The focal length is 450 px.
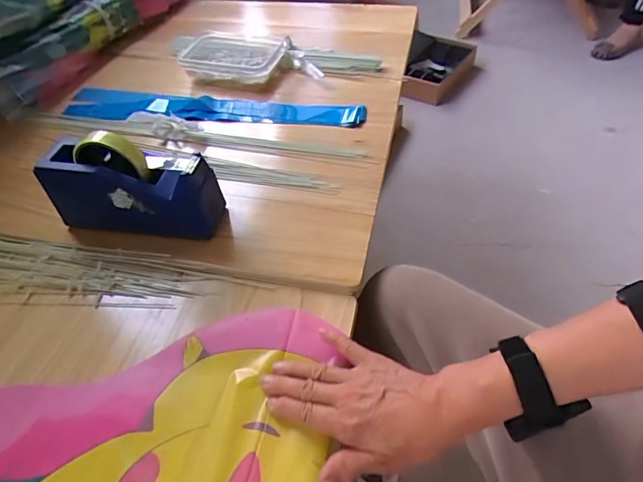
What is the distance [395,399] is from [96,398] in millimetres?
293

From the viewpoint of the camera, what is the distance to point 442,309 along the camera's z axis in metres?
0.497

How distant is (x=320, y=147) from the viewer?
676mm

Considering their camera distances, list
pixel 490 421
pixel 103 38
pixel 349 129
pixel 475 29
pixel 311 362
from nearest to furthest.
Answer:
pixel 490 421, pixel 311 362, pixel 349 129, pixel 103 38, pixel 475 29

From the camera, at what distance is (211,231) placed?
0.569 metres

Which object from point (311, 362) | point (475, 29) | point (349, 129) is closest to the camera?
point (311, 362)

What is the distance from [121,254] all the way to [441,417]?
0.411 m

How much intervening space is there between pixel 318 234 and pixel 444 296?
168 millimetres

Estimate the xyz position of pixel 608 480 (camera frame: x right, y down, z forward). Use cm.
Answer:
(22.2, 18.5, 34.8)

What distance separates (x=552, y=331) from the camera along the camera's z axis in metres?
0.346

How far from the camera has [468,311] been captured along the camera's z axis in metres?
0.495

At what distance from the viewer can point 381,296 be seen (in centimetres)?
51.0

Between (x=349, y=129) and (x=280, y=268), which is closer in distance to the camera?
(x=280, y=268)

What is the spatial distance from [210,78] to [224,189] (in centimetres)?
29.2

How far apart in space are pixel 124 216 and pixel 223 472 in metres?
0.320

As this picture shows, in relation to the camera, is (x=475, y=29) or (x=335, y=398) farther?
(x=475, y=29)

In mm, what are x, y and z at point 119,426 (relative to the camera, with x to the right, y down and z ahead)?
(-193, 177, 430)

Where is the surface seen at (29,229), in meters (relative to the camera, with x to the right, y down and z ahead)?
(-0.388, -0.016, 0.597)

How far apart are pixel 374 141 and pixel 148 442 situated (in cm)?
49.0

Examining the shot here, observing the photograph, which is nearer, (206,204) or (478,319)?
(478,319)

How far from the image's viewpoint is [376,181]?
622mm

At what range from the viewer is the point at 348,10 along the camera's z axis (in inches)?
38.40

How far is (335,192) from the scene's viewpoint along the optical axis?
0.610 meters
